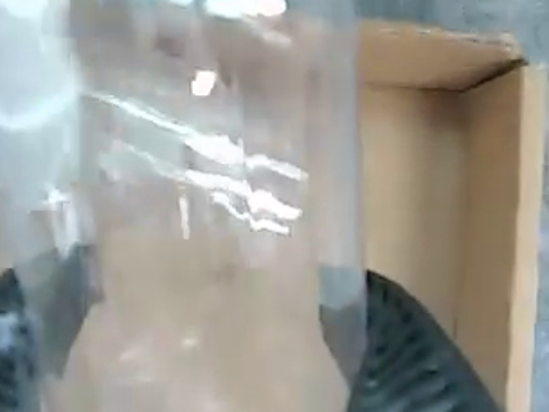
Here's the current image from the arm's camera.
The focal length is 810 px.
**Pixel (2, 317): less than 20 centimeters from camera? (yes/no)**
yes

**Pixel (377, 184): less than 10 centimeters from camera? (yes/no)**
no

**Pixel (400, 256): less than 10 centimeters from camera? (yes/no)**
no

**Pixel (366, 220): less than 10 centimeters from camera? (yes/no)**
no

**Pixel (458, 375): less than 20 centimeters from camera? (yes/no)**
yes

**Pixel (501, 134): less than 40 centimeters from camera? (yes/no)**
yes

